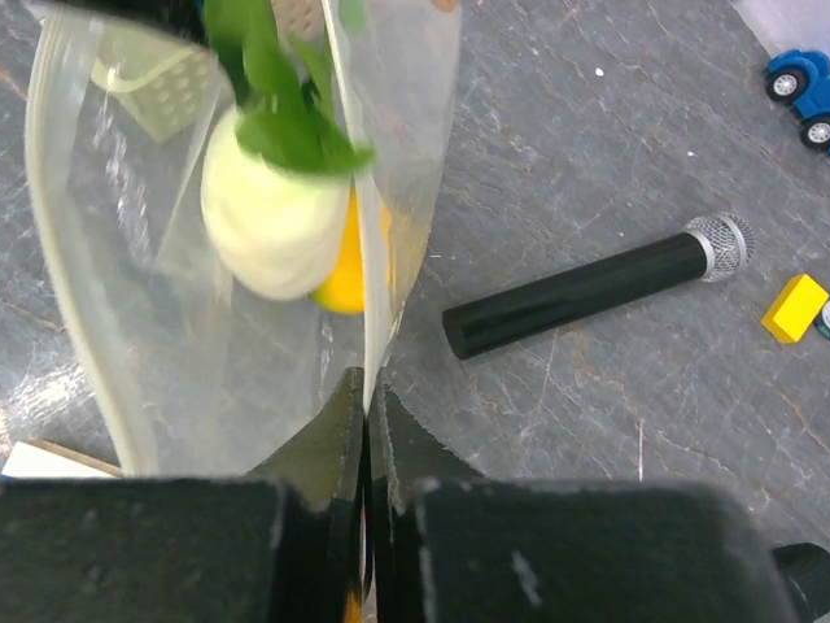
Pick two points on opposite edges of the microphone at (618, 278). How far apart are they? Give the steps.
Actual size ≈ 22.2 cm
Endpoints: (446, 336), (753, 234)
Size in the image = √((753 - 446)² + (336 - 234)²) = 324 px
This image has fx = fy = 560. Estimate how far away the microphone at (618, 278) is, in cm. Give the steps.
Depth = focal length × actual size / size in the image = 560 × 22.2 / 324 = 38.4 cm
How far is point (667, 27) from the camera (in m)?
0.464
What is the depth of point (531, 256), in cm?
41.1
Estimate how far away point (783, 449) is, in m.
0.411
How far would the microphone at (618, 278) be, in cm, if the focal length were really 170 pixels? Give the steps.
Depth = focal length × actual size / size in the image = 170 × 22.2 / 324 = 11.6 cm
